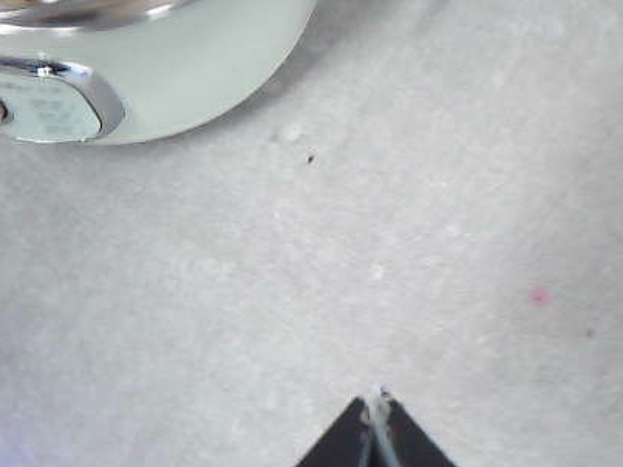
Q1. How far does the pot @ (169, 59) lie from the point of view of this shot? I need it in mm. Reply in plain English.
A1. In camera coordinates, the pot @ (169, 59) has a depth of 315 millimeters.

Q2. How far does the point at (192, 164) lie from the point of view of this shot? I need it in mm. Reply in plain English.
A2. In camera coordinates, the point at (192, 164) has a depth of 411 millimeters.

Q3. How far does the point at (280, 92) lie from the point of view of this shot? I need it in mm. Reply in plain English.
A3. In camera coordinates, the point at (280, 92) has a depth of 424 millimeters.

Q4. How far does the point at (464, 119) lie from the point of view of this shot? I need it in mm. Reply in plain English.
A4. In camera coordinates, the point at (464, 119) has a depth of 428 millimeters.

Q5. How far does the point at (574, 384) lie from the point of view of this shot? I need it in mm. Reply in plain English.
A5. In camera coordinates, the point at (574, 384) has a depth of 395 millimeters.

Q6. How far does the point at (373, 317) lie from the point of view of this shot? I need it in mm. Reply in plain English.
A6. In camera coordinates, the point at (373, 317) has a depth of 397 millimeters.

